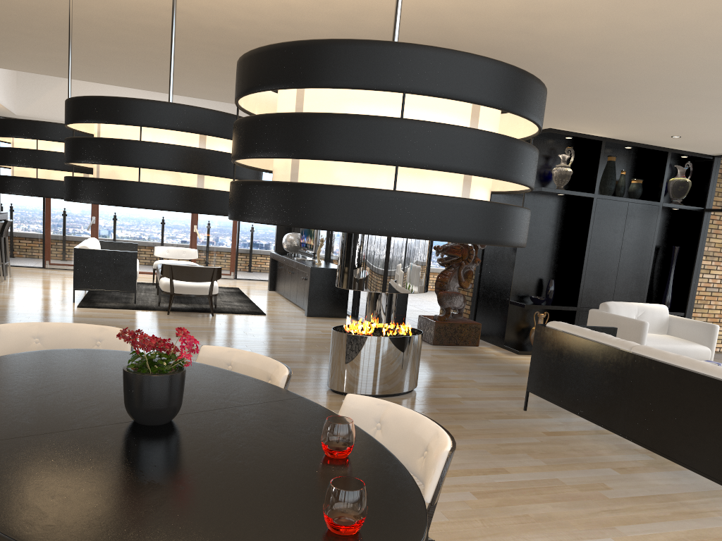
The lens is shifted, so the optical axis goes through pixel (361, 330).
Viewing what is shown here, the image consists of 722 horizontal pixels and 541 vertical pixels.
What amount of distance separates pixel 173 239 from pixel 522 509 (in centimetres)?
1272

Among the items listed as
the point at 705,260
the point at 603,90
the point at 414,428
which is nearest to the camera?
the point at 414,428

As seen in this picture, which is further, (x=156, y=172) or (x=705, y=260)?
(x=705, y=260)

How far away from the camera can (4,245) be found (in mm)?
10355

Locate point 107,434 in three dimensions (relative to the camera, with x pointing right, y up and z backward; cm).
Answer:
(-73, -30, -179)

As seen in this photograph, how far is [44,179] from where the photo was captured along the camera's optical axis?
2.18 meters

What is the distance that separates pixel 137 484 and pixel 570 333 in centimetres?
395

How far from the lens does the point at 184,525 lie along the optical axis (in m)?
1.31

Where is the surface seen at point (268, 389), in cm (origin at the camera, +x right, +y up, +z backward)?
(-36, -23, -240)

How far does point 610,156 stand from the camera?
308 inches

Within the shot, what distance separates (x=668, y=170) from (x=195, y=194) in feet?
26.0

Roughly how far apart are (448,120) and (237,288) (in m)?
11.0

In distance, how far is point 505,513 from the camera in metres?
3.28

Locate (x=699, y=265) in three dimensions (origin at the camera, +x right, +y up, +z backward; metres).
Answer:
(4.57, 0.87, -8.42)

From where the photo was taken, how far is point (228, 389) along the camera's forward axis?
92.3 inches

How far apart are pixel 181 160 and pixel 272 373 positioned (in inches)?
50.9

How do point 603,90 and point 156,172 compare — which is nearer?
point 156,172

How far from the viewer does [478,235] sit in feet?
3.03

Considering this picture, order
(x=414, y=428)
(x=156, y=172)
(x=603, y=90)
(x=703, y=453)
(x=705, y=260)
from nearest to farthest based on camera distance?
(x=156, y=172)
(x=414, y=428)
(x=703, y=453)
(x=603, y=90)
(x=705, y=260)

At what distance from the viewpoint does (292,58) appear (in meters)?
0.88

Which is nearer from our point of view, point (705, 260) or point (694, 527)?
point (694, 527)

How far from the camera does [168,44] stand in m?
5.16

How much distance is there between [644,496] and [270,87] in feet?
11.7
